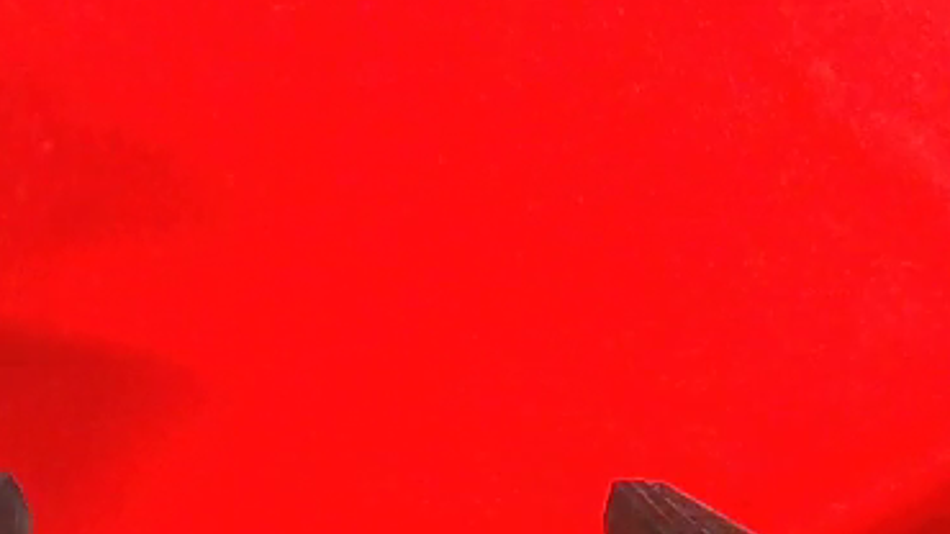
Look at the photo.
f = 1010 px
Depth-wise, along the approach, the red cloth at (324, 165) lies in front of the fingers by 8 cm.
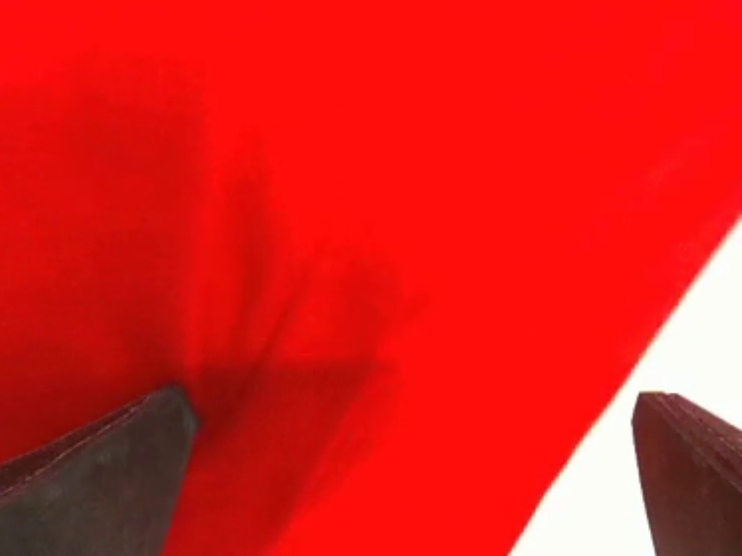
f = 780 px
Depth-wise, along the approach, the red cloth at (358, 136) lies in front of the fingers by 4 cm.
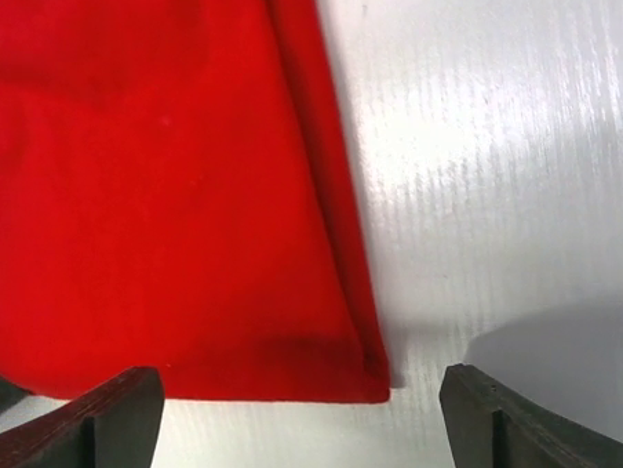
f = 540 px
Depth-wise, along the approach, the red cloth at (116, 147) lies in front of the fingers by 9 cm.
